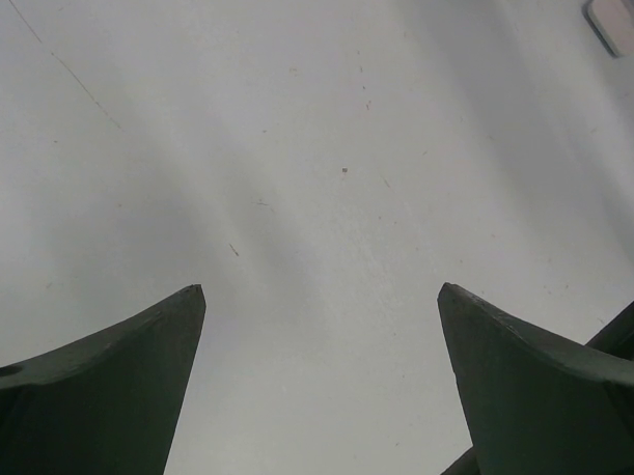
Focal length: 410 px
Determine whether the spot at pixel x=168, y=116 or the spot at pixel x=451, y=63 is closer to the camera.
The spot at pixel x=168, y=116.

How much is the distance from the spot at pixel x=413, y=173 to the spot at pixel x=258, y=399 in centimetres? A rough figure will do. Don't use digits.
Twenty-one centimetres.

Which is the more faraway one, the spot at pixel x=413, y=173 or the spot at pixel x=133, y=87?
The spot at pixel x=413, y=173.

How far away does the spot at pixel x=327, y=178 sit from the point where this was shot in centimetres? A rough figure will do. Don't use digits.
Thirty-two centimetres.

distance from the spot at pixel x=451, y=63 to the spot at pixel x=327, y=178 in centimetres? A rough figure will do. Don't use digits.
Sixteen centimetres.

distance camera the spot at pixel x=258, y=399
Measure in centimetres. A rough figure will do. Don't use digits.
Twenty-nine centimetres.

